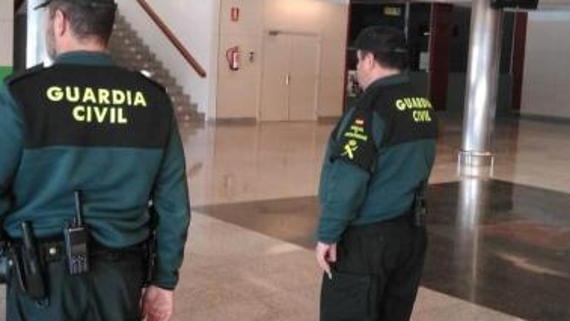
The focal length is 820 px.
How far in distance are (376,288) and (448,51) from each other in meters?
20.5

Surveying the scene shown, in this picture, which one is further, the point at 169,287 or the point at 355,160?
the point at 355,160

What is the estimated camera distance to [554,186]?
33.5ft

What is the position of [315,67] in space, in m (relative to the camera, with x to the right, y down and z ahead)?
(0.68, -2.05, 17.86)

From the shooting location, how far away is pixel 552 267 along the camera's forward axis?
6.24 metres

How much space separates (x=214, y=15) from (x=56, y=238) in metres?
14.2

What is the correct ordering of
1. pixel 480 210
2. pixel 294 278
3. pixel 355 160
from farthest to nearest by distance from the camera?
1. pixel 480 210
2. pixel 294 278
3. pixel 355 160

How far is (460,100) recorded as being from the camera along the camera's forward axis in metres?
22.9

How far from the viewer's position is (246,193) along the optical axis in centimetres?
876

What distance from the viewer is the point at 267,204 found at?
8225mm

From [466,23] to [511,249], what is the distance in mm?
17783

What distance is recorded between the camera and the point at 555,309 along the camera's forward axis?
5.19 meters

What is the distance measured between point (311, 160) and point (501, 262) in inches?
220

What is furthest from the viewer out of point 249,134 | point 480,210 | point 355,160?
point 249,134

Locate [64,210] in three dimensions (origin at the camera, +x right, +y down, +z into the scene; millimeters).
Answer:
(-596, 134, 2203)

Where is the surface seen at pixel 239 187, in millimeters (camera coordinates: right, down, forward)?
(-513, 302, 9109)

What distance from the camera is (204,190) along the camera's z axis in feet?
28.8

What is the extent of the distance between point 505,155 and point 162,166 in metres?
11.5

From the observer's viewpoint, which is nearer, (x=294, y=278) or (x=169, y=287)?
(x=169, y=287)

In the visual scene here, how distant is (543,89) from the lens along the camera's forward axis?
22.0 metres

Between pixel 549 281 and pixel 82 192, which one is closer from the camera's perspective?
pixel 82 192

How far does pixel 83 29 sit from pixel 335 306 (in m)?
1.47

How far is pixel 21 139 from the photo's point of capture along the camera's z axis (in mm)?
2096
